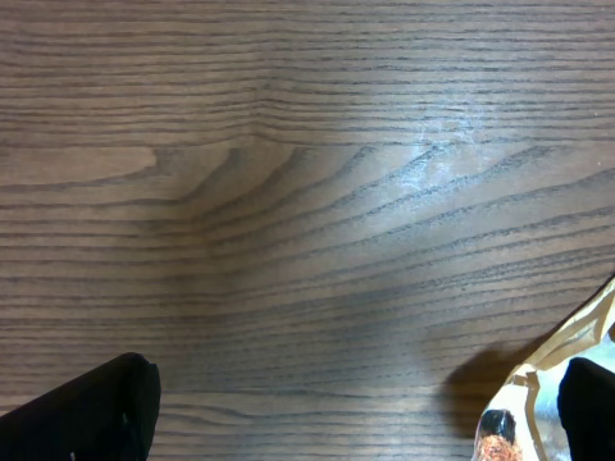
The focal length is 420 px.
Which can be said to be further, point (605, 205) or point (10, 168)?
point (10, 168)

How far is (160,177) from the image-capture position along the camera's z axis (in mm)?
205

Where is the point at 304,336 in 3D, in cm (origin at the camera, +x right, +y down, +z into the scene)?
(-0.1, 5.2, 20.7)

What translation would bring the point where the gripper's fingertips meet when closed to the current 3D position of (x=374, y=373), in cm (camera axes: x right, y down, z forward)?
(2.5, 3.8, 11.2)

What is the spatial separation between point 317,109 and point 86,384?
0.486 ft

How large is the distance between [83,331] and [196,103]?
4.94 inches

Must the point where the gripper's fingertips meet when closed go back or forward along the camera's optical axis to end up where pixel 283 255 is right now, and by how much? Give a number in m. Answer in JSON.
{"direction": "forward", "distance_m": 0.109}

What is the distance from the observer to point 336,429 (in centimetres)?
21.2

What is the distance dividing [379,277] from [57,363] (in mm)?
167

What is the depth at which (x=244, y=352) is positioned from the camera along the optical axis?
211 mm

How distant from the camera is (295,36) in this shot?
191mm

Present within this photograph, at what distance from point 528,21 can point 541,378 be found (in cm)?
16.4

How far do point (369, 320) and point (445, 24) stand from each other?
0.14 meters

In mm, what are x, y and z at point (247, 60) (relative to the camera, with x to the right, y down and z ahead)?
(-27, -78, 195)

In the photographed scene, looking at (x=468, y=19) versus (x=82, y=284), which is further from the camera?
(x=82, y=284)

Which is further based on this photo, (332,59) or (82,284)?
(82,284)

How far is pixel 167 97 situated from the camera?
0.657ft

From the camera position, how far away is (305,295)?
20.5 cm

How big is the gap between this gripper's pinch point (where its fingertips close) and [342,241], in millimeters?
110

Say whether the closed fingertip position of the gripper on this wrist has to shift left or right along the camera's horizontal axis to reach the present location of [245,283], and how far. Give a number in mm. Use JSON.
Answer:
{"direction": "left", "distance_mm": 38}

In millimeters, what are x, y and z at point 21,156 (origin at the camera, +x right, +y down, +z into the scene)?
(-134, -35, 210)

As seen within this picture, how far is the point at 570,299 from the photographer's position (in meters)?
0.19

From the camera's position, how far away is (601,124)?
0.599 ft

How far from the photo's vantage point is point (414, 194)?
0.20 metres

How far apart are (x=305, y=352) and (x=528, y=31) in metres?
0.19
